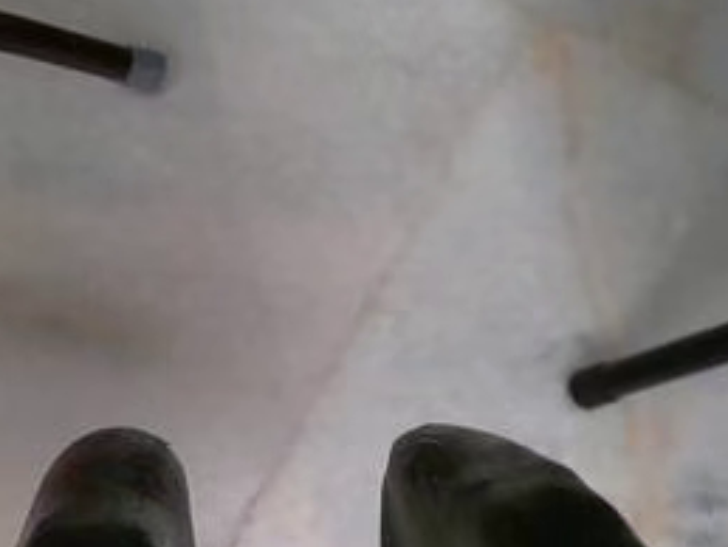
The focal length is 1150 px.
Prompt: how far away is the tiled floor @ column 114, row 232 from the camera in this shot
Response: 26.3 in.

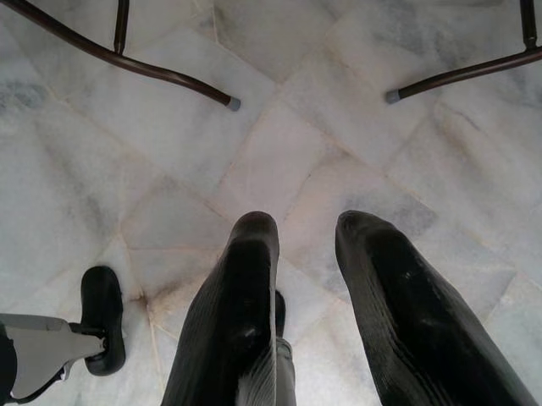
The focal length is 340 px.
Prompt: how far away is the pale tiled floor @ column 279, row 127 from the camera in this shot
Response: 27.7 in.

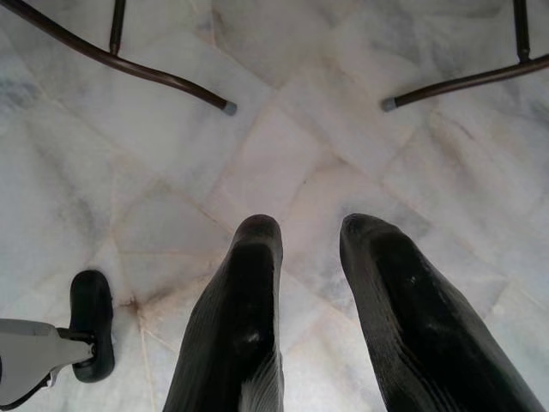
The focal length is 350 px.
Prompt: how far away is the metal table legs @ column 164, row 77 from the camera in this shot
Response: 24.3 in.

